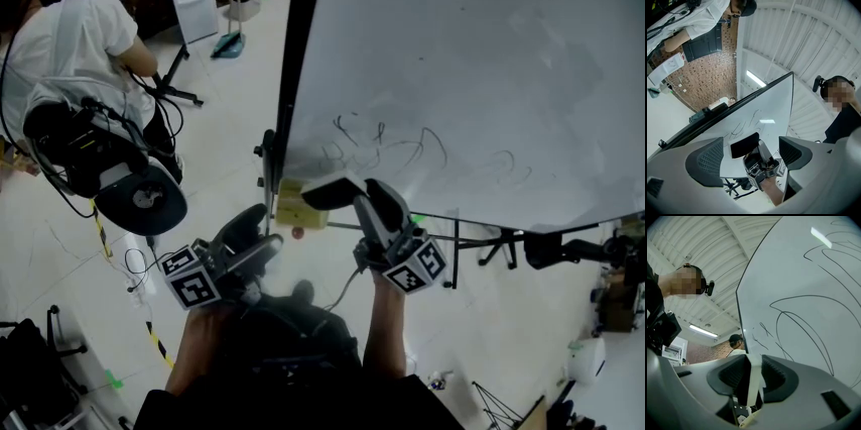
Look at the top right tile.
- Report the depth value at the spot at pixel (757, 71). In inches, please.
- 84.2 in.
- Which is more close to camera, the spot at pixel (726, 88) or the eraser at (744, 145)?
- The eraser at (744, 145).
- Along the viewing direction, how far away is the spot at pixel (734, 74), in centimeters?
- 252.6 cm.
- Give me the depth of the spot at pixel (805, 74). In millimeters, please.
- 1165 mm.
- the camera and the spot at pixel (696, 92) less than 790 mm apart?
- No.
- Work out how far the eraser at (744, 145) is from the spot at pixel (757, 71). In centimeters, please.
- 243.7 cm.
